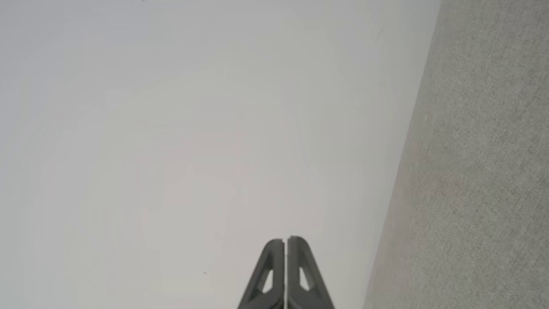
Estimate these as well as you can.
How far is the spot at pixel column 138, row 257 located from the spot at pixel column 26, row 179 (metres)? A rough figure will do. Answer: 0.25 metres
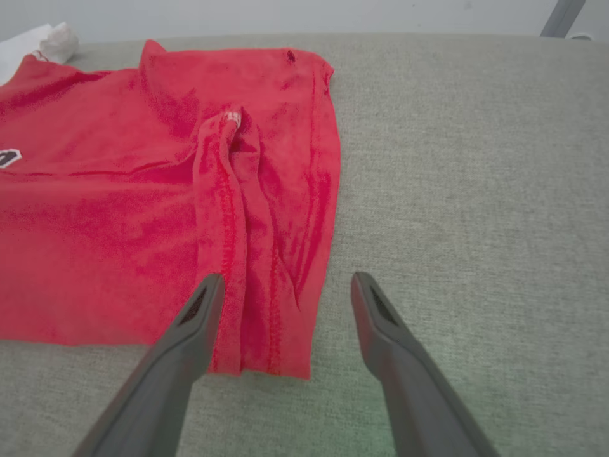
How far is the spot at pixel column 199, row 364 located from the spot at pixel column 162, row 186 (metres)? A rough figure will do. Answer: 0.11 metres
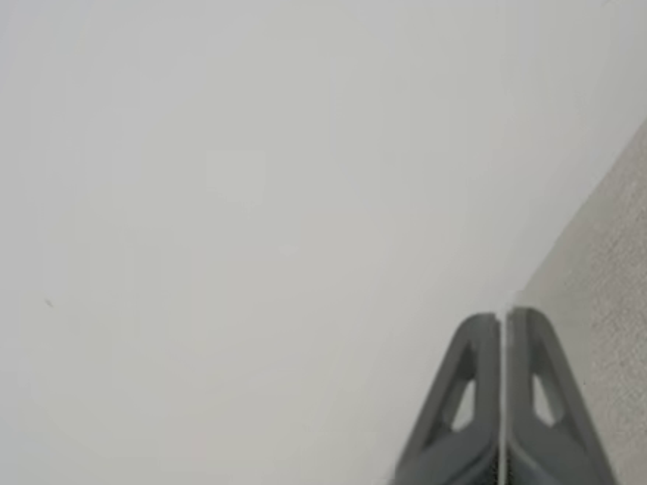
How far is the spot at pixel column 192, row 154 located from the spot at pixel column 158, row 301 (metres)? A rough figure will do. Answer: 0.16 metres
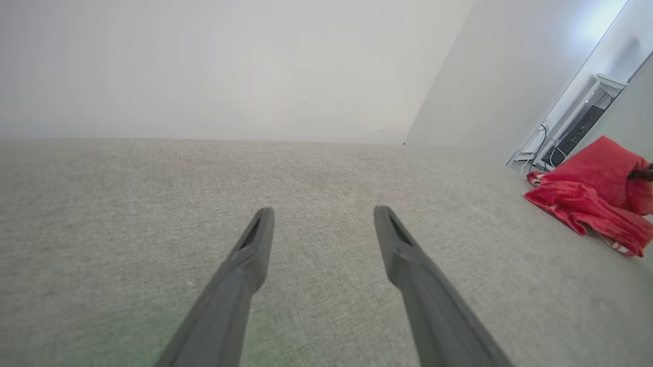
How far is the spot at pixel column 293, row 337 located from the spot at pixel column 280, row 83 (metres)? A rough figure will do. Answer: 0.37 metres
